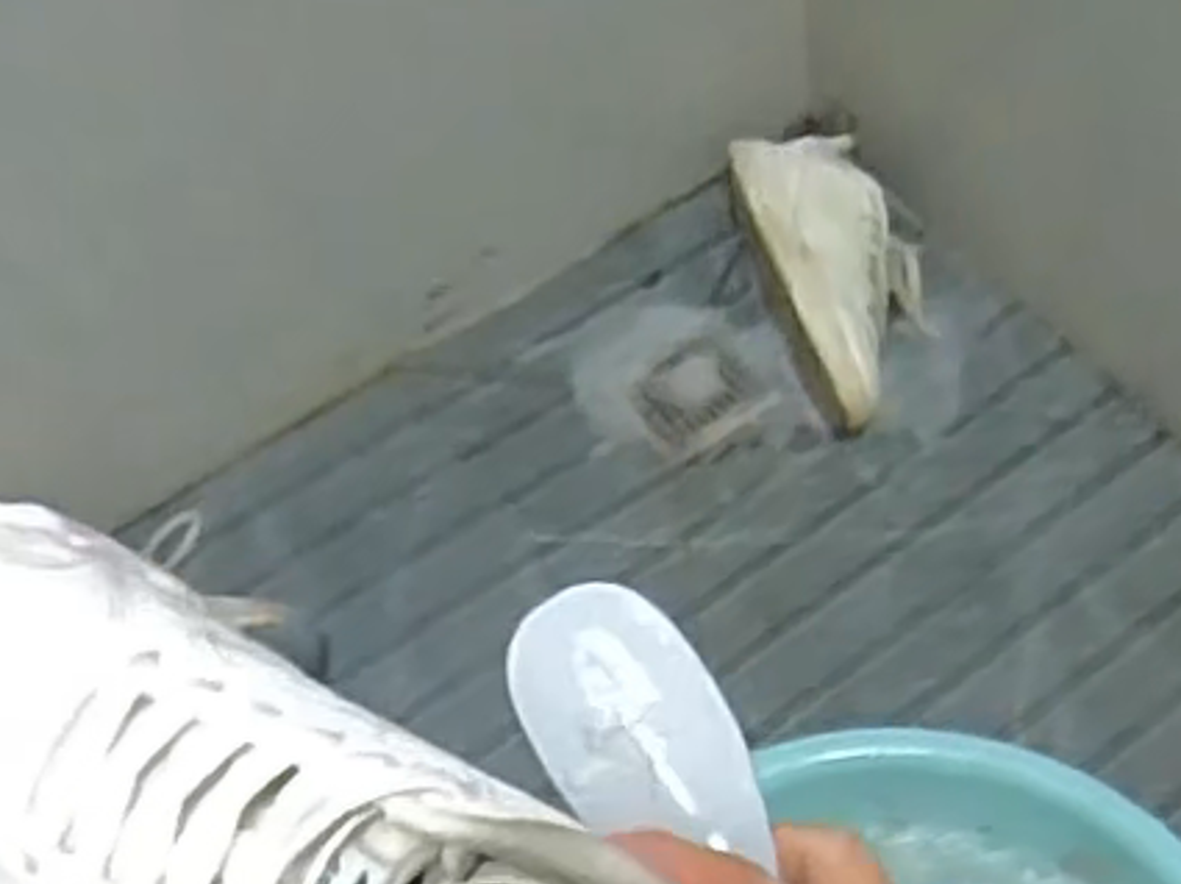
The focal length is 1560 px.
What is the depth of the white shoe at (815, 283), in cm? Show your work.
Edge pixels: (733, 140), (863, 430)
Actual size across the view ≈ 22.2 cm
Size in the image = sqrt((863 - 733)^2 + (430 - 140)^2) = 318 px
Distance = focal length * actual size / size in the image = 1560 * 22.2 / 318 = 108.9 cm
